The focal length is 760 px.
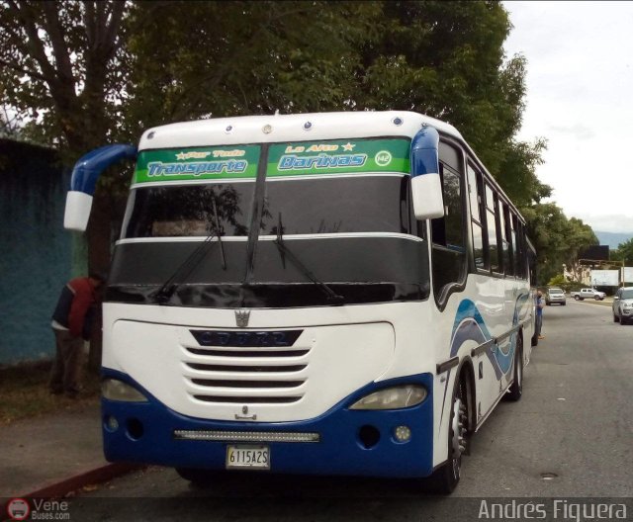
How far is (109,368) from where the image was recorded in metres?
5.16

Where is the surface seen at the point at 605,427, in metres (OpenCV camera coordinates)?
(3.29, 1.90, 8.62)

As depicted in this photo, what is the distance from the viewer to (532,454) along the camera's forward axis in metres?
7.24

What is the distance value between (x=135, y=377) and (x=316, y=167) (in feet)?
6.03

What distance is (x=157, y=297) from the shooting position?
4996 mm

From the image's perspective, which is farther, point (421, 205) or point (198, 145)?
point (198, 145)

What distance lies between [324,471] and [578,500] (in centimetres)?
212

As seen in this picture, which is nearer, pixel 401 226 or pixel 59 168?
pixel 401 226

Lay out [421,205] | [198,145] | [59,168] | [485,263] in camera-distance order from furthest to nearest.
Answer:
[59,168] > [485,263] > [198,145] > [421,205]

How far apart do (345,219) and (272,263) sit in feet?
1.83

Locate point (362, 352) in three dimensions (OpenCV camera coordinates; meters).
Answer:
(0.28, 0.56, 4.67)

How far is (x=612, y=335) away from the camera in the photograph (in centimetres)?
2509

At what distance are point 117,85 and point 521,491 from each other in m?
6.92

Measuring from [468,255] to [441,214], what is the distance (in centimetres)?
185

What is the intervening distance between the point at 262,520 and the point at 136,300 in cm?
171

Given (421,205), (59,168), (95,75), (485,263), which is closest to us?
(421,205)

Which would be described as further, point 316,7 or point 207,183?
point 316,7

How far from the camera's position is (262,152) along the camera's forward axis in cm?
525

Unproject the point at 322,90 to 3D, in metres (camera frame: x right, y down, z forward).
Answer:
(0.09, -2.47, 10.96)

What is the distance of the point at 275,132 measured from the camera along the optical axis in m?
5.26

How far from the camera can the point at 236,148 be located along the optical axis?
17.4 ft

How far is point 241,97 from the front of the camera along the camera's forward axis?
10828mm

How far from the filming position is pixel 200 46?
9.27 meters
